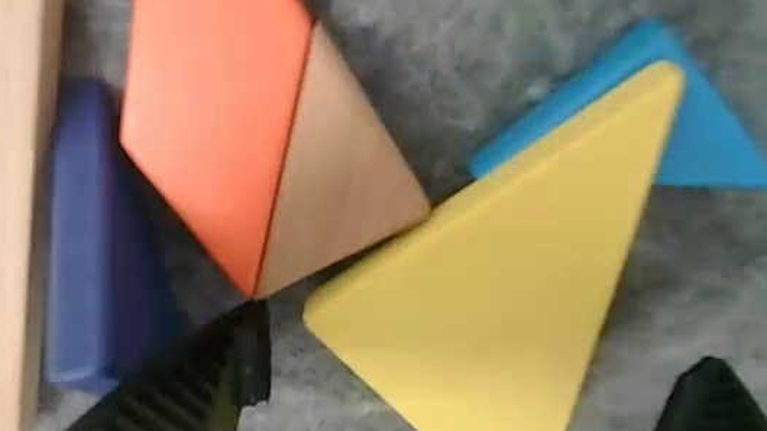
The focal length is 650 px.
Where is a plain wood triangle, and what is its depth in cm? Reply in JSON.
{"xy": [340, 175], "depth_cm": 10.4}
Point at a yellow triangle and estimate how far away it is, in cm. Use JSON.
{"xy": [505, 305], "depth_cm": 11.3}
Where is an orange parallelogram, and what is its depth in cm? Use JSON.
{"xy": [210, 119], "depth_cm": 10.1}
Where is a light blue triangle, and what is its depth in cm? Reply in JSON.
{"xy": [711, 139], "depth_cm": 10.3}
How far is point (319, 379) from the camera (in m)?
0.130
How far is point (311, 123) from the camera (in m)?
0.101
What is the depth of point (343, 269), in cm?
12.0
